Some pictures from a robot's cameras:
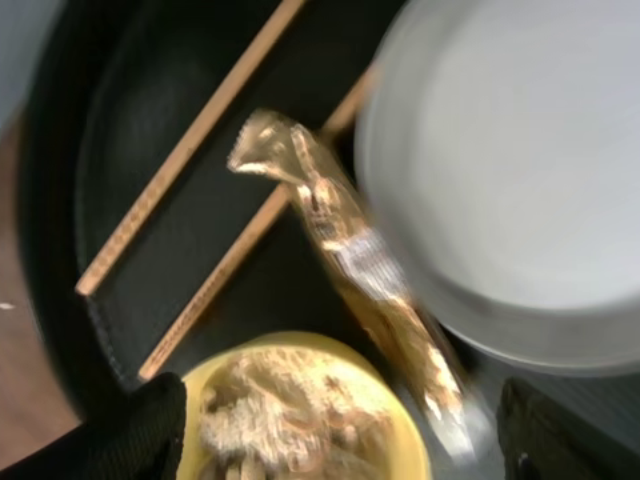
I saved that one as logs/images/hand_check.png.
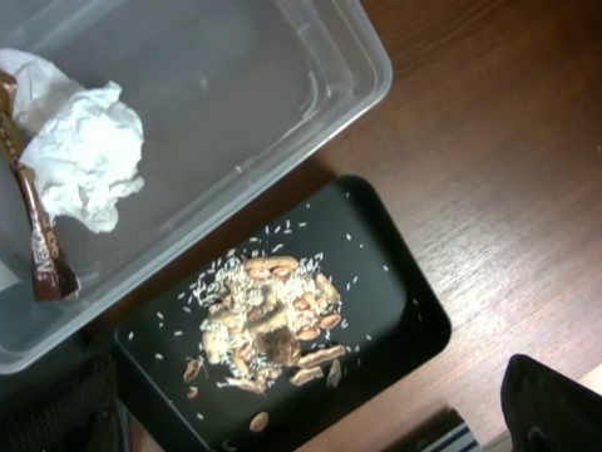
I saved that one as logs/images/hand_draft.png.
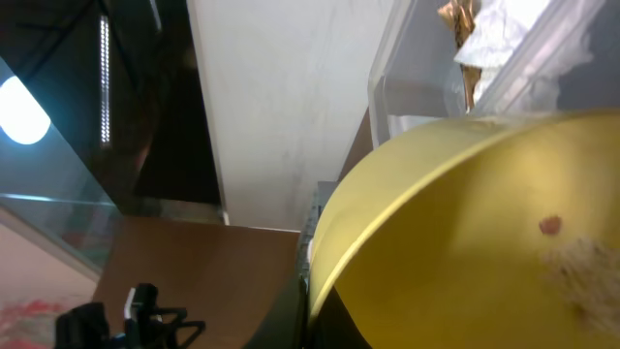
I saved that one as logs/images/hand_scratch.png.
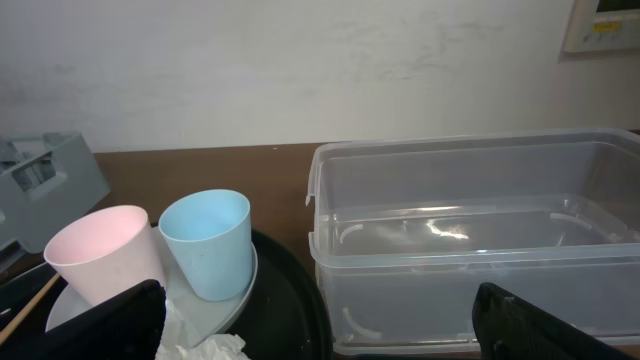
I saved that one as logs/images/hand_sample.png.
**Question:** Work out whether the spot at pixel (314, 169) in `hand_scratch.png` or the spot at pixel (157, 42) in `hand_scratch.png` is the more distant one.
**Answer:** the spot at pixel (314, 169) in `hand_scratch.png`

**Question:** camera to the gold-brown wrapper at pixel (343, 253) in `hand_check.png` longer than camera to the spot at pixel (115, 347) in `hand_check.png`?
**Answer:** no

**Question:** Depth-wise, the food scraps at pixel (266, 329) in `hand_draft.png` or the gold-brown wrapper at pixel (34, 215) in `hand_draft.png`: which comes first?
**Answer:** the gold-brown wrapper

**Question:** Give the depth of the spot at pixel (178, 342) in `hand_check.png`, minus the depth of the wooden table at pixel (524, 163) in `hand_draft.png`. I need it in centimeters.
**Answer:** -17 cm

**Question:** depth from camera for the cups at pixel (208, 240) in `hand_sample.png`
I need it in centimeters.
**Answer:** 25 cm

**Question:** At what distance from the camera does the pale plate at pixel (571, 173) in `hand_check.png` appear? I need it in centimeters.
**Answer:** 19 cm

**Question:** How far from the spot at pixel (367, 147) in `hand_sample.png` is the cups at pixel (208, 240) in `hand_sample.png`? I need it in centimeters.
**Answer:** 19 cm

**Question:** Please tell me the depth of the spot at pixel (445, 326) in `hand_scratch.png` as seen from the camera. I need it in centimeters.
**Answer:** 13 cm

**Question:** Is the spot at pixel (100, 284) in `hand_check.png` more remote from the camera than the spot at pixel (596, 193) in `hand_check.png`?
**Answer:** yes

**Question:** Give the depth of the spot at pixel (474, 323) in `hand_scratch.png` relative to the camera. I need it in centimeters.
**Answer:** 13 cm

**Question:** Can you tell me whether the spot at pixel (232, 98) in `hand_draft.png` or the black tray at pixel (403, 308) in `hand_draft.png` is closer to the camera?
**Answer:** the spot at pixel (232, 98) in `hand_draft.png`

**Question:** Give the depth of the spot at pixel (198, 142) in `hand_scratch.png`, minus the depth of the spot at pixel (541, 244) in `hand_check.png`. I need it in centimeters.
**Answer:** 74 cm

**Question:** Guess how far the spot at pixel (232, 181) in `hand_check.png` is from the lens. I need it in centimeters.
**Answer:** 21 cm

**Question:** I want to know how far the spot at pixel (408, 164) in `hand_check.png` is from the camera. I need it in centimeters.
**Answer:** 20 cm

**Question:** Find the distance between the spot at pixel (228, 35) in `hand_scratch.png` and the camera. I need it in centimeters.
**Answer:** 60 cm

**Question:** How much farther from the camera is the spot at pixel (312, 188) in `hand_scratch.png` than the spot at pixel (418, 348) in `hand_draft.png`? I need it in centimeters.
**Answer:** 64 cm

